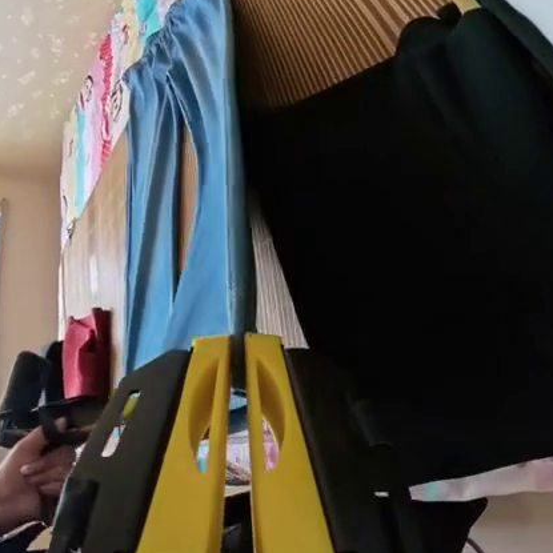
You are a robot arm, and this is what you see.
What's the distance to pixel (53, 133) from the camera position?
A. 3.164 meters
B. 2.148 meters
B.
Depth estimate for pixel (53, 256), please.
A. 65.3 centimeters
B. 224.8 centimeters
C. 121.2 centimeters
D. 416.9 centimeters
B.
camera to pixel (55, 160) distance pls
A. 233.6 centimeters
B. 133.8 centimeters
A.
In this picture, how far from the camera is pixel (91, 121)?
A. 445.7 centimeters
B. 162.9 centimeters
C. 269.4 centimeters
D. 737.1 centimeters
B.
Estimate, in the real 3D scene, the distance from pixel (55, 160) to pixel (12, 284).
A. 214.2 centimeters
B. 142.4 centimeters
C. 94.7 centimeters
C.
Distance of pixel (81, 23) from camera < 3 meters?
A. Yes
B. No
A.
